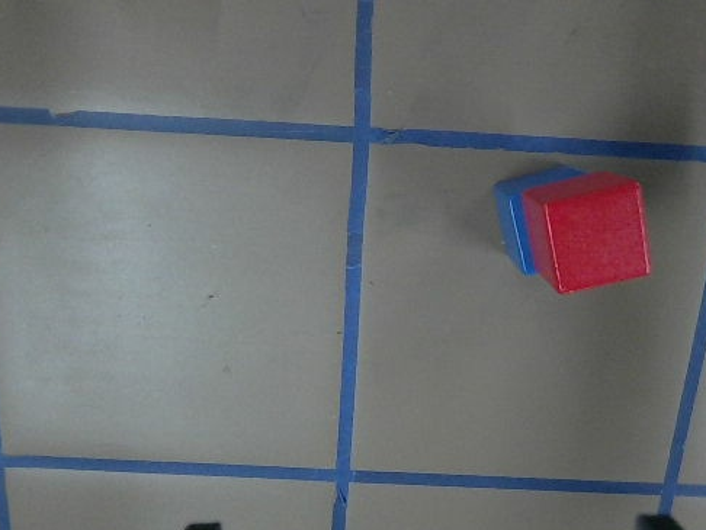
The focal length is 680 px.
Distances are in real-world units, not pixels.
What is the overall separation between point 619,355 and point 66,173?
1.248 feet

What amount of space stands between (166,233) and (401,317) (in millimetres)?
162

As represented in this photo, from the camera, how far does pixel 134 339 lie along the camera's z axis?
45.6 centimetres

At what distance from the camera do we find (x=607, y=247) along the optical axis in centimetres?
33.6

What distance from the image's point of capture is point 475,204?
43.0 centimetres

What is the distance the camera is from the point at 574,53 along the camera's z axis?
16.01 inches

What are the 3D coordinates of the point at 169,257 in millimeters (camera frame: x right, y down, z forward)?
(-119, -5, 442)

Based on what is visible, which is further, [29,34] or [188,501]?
[188,501]

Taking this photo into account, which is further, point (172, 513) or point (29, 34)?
point (172, 513)

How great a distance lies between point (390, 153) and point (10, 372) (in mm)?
295

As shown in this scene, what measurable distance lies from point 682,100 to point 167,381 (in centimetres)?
37.8

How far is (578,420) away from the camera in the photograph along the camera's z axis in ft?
1.531

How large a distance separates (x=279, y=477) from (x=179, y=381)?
0.100 m

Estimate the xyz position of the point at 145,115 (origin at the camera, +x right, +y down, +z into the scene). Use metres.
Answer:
(-0.126, -0.091, 0.420)

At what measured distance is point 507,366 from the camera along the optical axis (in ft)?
1.501

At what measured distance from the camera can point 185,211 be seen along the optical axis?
43.4cm

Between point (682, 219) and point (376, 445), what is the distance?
0.833ft

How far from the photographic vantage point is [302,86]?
1.359ft

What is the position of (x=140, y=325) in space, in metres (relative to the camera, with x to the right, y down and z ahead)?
(-0.142, 0.041, 0.454)

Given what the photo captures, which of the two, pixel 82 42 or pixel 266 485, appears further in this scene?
pixel 266 485

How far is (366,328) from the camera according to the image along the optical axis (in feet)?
1.483
